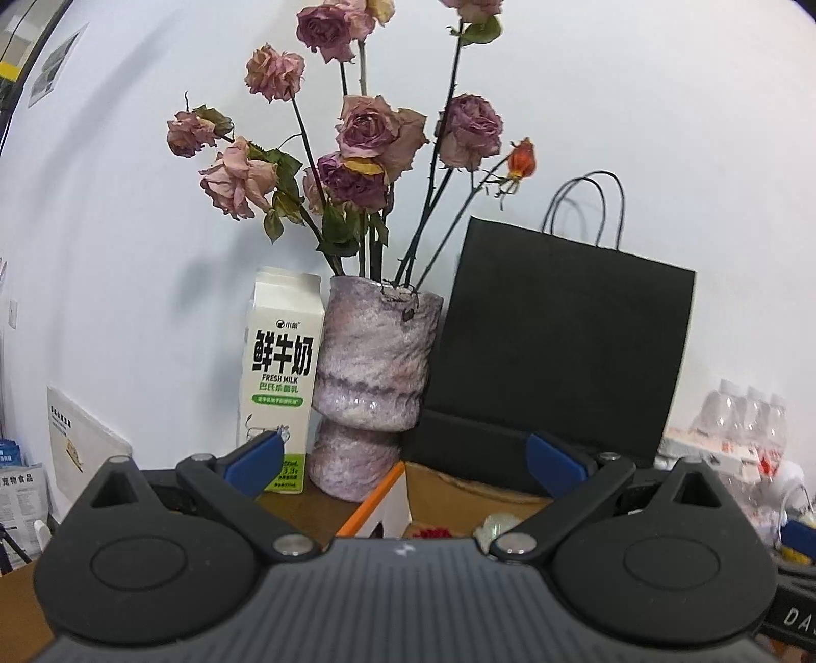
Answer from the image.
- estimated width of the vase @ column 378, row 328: 112mm.
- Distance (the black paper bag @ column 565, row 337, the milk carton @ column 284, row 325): 271mm.
